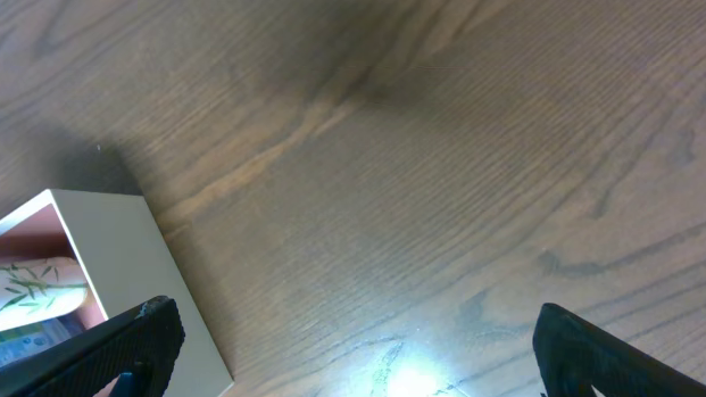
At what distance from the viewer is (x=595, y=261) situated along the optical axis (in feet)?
0.908

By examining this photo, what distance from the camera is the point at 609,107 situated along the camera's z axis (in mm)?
281

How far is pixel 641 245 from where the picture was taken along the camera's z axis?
272mm

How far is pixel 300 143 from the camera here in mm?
320

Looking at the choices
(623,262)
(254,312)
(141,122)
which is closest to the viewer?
(623,262)

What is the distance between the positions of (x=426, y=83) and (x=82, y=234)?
0.283m

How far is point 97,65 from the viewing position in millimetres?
360

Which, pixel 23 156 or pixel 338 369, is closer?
pixel 338 369

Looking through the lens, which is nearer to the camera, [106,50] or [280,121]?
[280,121]

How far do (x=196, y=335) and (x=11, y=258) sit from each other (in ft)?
0.540

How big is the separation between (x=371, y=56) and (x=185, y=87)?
175mm

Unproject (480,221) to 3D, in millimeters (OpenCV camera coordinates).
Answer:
(101, 18, 292)

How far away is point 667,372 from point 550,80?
0.911 feet

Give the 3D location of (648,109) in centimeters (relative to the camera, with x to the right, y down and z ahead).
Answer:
(22.4, -6.7, 27.6)

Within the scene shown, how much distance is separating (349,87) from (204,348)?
0.253 metres

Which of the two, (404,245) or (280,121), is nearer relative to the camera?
(404,245)

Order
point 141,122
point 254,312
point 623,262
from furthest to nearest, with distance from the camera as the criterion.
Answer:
point 141,122, point 254,312, point 623,262

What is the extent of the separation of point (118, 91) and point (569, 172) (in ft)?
1.341

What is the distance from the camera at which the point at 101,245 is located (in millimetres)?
266

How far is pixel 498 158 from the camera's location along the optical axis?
29.3 cm

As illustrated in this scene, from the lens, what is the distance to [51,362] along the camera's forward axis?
2.48 inches

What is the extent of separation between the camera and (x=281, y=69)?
1.074 feet

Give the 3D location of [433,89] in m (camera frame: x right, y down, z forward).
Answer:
(0.067, -0.090, 0.304)
